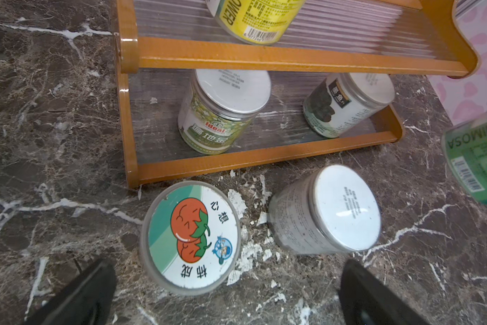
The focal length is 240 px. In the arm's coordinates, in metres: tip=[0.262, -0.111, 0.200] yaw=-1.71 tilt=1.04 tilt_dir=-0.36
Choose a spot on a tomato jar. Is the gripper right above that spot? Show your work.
Tomato jar: at (191, 237)
Where the gripper would land: (179, 278)
Offset right in the image ≈ 0.007 m
Offset up in the image ≈ 0.027 m
Image right, in the arm's axes = (cos(yaw), sin(yaw)) = (cos(-1.71), sin(-1.71)) = (-0.139, -0.990)
Image up, in the arm's axes = (-sin(yaw), cos(yaw)) = (0.990, -0.139)
Move = offset right × image right + offset up × image up = 0.007 × (-0.139, -0.990) + 0.027 × (0.990, -0.139) = (0.026, -0.011) m
New position = tip + move = (0.262, -0.111) + (0.026, -0.011) = (0.288, -0.122) m
Length of the move = √(0.026² + (-0.011)²) = 0.028 m
Lined up (within 0.02 m)? 0.028 ≥ 0.02, so no
